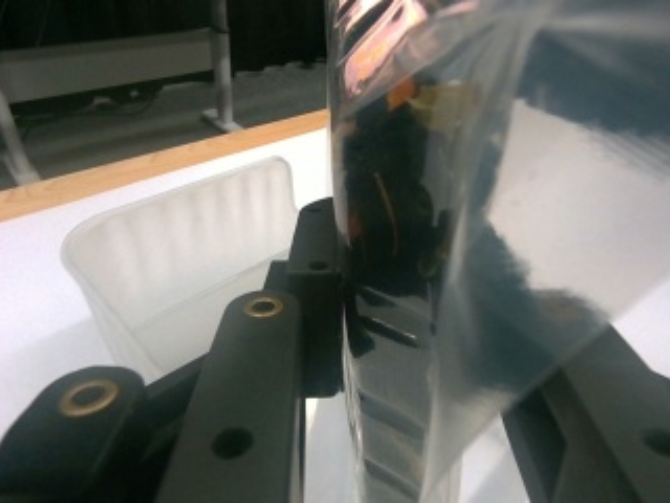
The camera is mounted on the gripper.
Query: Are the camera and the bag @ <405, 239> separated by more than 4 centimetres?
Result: yes
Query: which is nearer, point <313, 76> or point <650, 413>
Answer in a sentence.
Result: I'd say point <650, 413>.
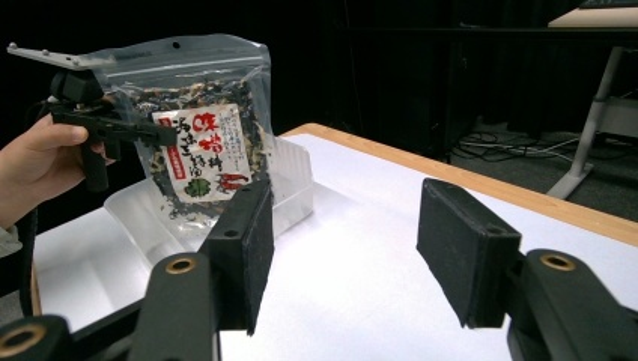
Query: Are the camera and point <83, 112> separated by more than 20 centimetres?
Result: yes
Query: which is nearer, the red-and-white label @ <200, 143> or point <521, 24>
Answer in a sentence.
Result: I'd say the red-and-white label @ <200, 143>.
